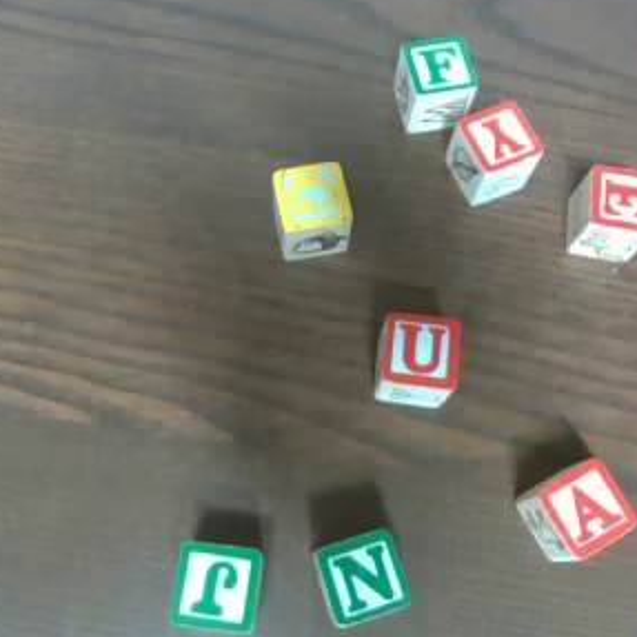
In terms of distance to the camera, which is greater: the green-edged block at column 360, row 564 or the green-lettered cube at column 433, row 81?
green-lettered cube
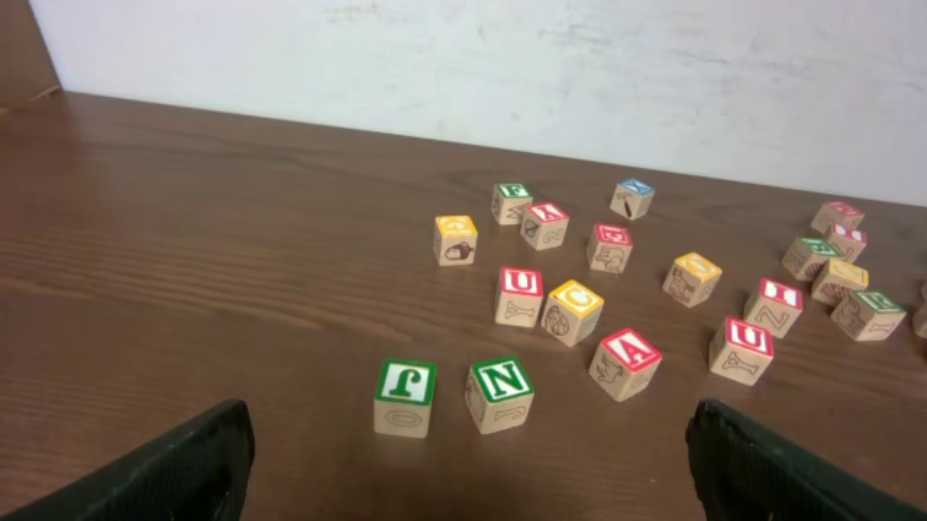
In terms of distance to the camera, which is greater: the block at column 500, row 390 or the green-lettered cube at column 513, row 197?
green-lettered cube
